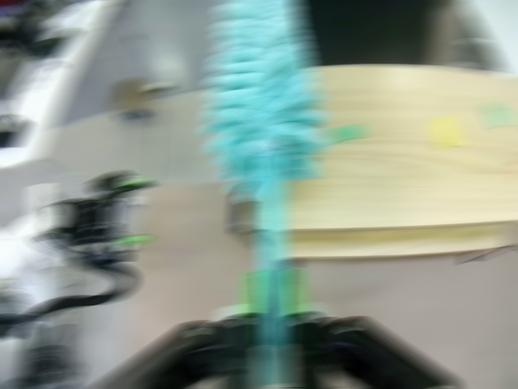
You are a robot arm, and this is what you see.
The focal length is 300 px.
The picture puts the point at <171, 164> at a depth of one hundred ninety-one centimetres.
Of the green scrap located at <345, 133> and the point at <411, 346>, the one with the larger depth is the point at <411, 346>.
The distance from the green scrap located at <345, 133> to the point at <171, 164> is one hundred seventy-five centimetres.
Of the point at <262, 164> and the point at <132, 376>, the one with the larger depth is the point at <262, 164>.
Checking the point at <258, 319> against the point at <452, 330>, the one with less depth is the point at <258, 319>.
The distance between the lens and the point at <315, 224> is twenty-six centimetres.
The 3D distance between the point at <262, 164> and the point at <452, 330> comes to fifty-five centimetres.
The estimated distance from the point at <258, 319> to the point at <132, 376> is five centimetres.
